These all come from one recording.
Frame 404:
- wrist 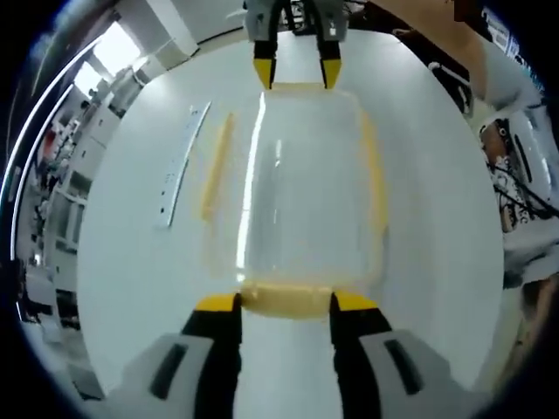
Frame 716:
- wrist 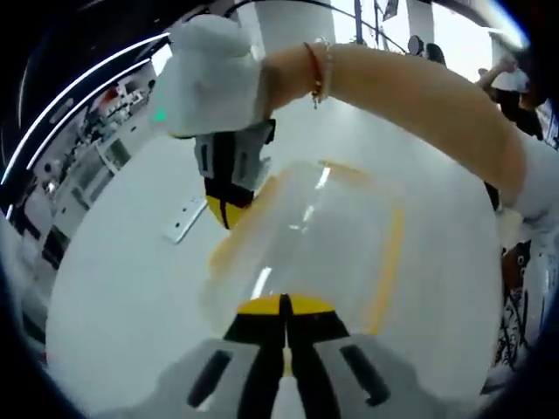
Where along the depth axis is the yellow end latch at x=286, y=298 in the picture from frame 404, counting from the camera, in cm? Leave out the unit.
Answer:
10.6
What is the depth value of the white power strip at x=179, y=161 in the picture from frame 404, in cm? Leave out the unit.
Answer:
29.6
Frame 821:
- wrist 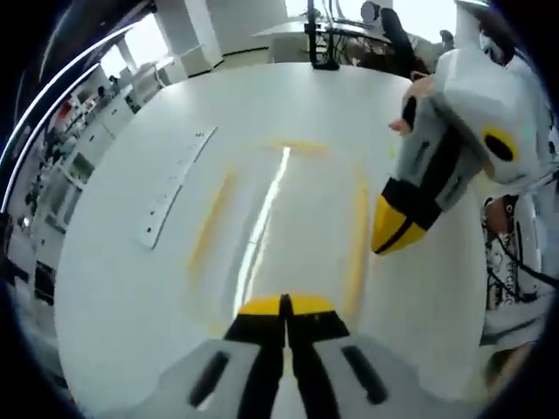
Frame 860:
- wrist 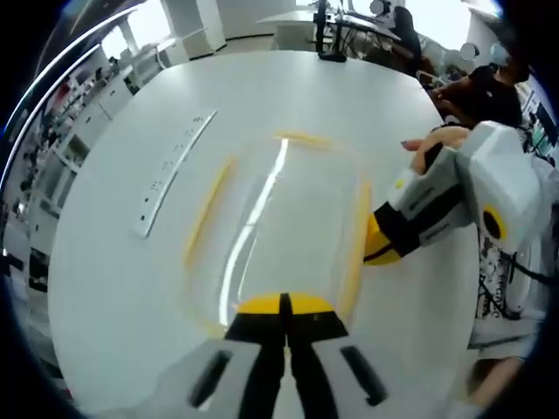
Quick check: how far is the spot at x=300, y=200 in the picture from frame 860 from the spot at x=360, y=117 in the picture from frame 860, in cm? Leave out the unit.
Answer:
22.1
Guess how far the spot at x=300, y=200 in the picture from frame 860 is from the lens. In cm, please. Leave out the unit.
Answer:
23.8
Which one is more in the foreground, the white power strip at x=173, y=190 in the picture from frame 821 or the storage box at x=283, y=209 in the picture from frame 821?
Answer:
storage box
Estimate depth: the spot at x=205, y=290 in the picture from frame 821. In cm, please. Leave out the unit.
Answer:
20.2
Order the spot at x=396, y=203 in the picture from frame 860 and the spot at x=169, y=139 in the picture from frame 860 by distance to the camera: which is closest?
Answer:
spot at x=396, y=203 in the picture from frame 860
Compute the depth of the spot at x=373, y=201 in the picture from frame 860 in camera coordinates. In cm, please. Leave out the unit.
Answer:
23.1
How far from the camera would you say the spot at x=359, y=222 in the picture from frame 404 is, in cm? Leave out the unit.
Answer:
19.9
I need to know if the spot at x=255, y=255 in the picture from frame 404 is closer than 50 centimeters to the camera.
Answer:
Yes
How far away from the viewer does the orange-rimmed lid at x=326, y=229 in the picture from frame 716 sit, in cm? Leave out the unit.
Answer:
24.2
